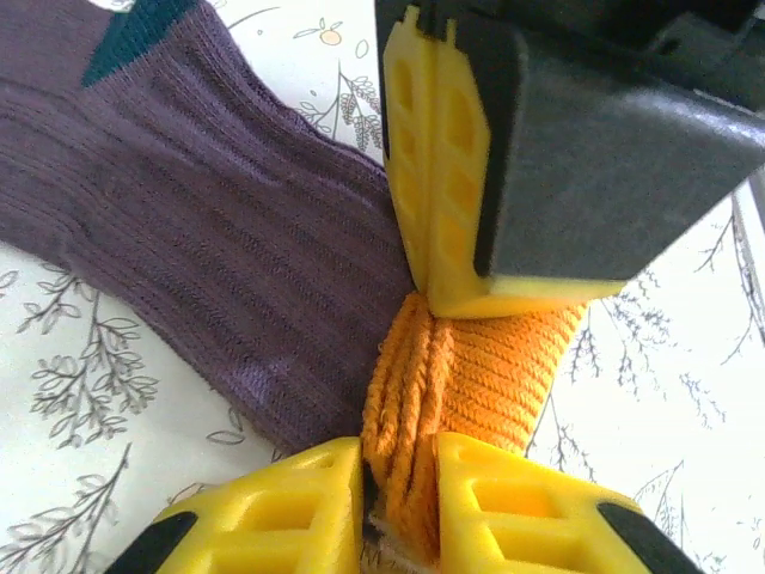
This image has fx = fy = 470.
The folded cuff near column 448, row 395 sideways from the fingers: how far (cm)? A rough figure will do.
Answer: 1 to the right
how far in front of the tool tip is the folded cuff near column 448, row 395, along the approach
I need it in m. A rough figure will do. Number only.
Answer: 0.01
